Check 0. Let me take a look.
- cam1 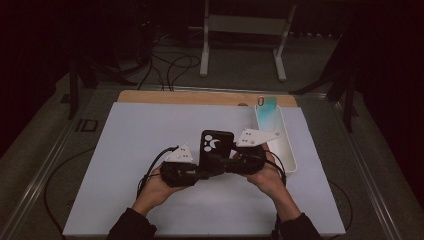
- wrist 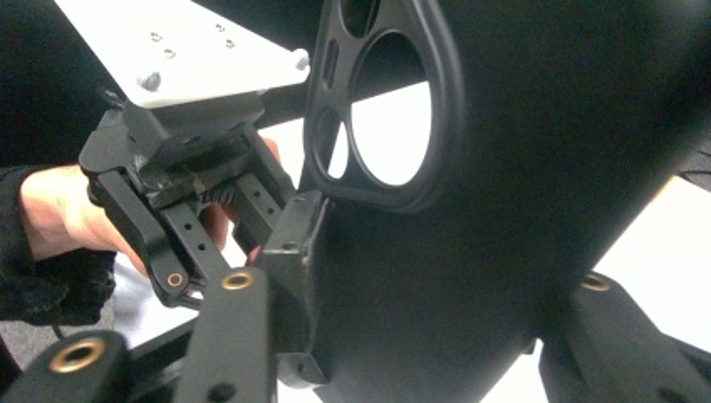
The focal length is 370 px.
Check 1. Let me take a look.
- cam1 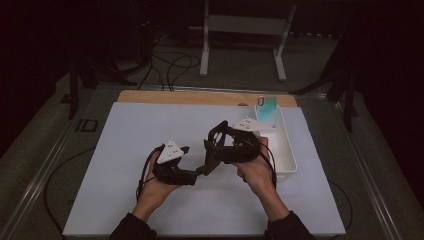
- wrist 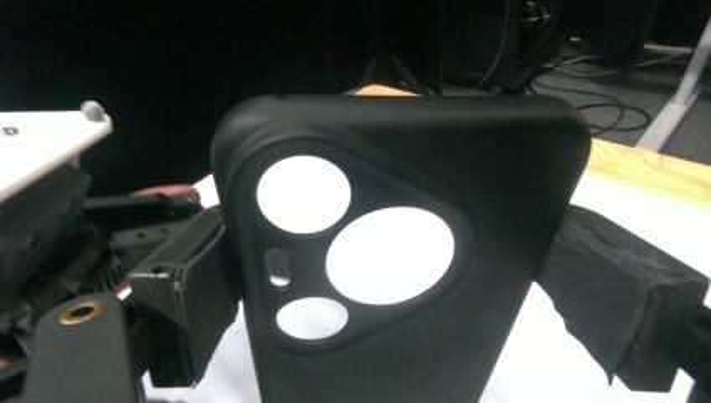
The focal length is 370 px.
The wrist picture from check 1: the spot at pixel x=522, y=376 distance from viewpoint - 248mm
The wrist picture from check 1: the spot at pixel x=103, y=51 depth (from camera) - 834mm
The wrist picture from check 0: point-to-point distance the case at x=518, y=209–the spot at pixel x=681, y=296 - 338mm
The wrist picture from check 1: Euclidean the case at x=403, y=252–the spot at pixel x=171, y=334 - 48mm
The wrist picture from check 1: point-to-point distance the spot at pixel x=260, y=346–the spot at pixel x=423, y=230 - 50mm
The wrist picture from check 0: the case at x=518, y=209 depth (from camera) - 59mm
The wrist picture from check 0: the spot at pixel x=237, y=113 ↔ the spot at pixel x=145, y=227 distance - 56mm
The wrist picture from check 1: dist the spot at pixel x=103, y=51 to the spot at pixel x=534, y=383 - 1029mm
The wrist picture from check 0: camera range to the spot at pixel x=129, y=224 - 140mm
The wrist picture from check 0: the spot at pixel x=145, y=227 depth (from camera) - 139mm
